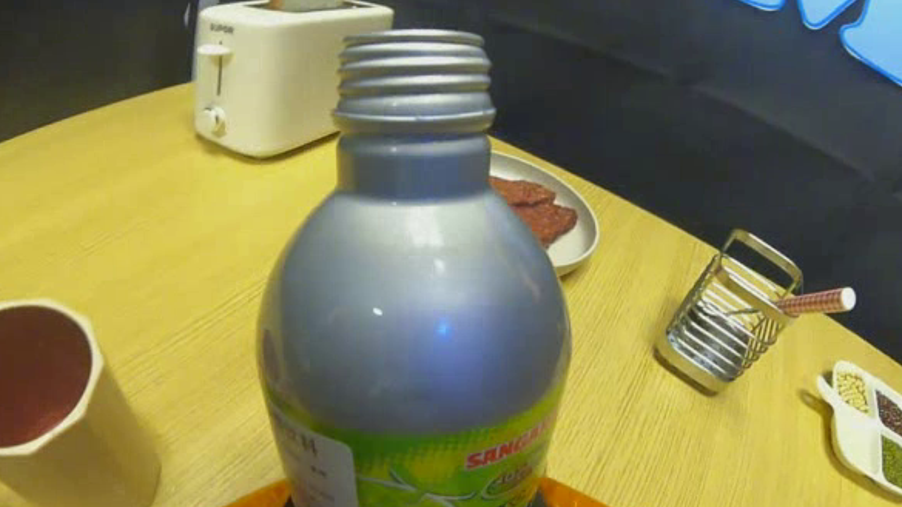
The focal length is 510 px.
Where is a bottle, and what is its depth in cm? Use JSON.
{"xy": [412, 316], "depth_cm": 7.8}
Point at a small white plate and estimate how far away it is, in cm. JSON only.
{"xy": [569, 250], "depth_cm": 42.0}
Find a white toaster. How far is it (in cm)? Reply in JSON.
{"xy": [267, 50], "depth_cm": 40.7}
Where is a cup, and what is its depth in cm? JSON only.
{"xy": [28, 404], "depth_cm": 20.5}
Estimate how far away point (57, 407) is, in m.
0.221
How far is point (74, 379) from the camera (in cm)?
21.8
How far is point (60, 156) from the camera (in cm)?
50.5
